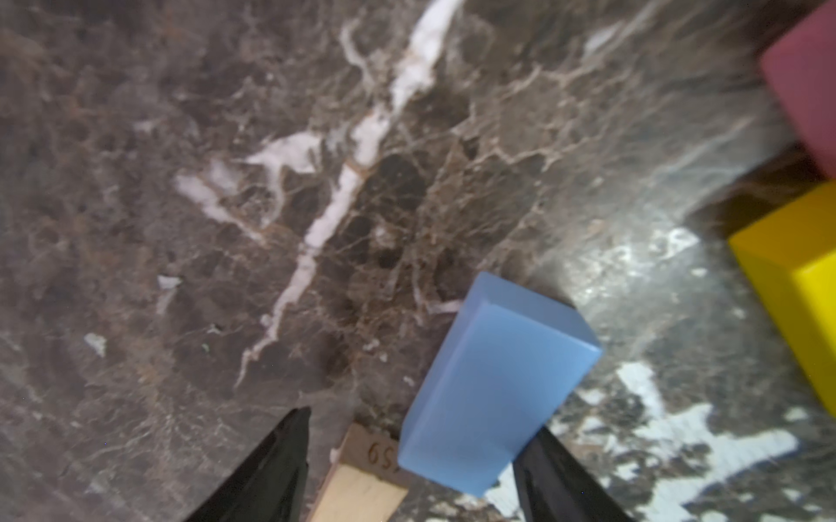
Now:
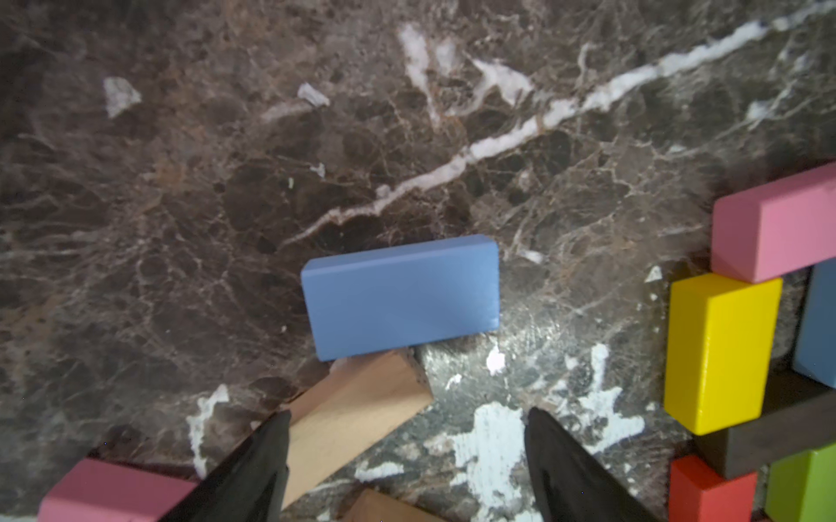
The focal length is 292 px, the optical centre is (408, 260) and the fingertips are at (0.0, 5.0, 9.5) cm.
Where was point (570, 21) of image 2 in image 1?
[304, 23]
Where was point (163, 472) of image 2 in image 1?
out of view
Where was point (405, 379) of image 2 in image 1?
[367, 480]
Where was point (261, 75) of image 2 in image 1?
[135, 287]
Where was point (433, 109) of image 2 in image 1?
[250, 230]
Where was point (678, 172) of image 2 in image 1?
[630, 71]
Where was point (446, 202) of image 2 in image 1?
[322, 302]
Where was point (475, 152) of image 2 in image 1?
[313, 242]
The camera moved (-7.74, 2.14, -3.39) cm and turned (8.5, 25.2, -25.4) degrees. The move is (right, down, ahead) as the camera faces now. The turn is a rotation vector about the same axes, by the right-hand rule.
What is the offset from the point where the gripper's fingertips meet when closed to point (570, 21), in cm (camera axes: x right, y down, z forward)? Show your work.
Match in image 1: (304, 23)
Lens distortion: small
Without the rotation = (304, 23) rotated by (-8.5, -25.2, 25.4) degrees = (279, 2)
Shift in x = 279 - 570 = -291 px
Pixels from centre = 279 - 408 = -129 px
Depth = (focal length * move right - pixels from centre * move ahead) / shift = (292 * (-7.74) - (-129) * (-3.39)) / (-291) = (-2260.08 - 437.31) / (-291) = -2697.39 / (-291) = 9.3 cm
Right of the camera ~ 5.2 cm
Down from the camera ~ -7.1 cm
Offset = (right, down, depth) - fingertips = (5.2, -7.1, 9.3) - (0.0, 5.0, 9.5) = (5.2, -12.1, -0.2) cm
If I closed now, would that point be between the fingertips? no
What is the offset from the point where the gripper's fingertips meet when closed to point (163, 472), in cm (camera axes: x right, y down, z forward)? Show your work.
Match in image 1: out of view, so can't triangulate
Depth ~ 11.2 cm
Right of the camera ~ -9.4 cm
Down from the camera ~ 7.7 cm
Offset = (right, down, depth) - fingertips = (-9.4, 7.7, 11.2) - (0.0, 5.0, 9.5) = (-9.4, 2.7, 1.7) cm
If I closed now, would that point be between the fingertips? no
